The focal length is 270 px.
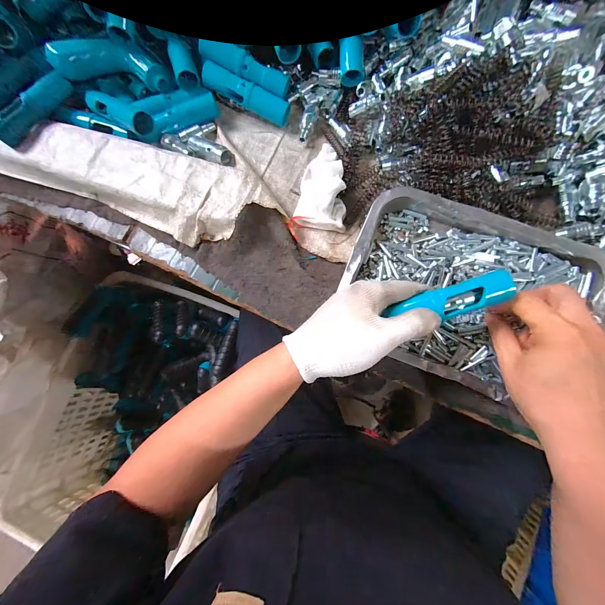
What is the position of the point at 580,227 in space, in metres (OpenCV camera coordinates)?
(0.306, -0.083, 0.299)

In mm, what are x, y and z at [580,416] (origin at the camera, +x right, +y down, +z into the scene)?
(210, 86, 205)

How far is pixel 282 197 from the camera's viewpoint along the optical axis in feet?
1.209

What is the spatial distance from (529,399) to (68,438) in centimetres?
95.4

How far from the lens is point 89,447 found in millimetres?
761

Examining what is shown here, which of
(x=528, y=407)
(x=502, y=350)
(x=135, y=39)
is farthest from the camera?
(x=135, y=39)

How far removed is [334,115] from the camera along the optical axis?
377mm

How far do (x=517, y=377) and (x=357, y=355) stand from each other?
0.477ft

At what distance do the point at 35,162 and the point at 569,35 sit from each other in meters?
0.685

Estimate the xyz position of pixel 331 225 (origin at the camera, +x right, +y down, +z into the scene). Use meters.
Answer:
(0.037, -0.097, 0.342)

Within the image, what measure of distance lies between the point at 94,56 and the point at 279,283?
39.1cm

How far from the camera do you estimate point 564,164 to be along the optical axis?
12.22 inches

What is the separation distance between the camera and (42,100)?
1.210 feet

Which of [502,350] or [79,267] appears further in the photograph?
[79,267]

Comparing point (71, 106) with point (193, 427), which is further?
point (71, 106)

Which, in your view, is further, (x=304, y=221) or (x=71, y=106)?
(x=71, y=106)

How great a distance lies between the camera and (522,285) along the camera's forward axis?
298mm

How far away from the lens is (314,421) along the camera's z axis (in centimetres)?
43.6

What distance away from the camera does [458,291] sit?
0.244 m

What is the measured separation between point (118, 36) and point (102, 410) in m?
0.844

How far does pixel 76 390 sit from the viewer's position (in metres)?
0.685

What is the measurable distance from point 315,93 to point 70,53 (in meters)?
0.321

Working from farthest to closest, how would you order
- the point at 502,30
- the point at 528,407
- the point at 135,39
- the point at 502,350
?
1. the point at 135,39
2. the point at 502,30
3. the point at 502,350
4. the point at 528,407
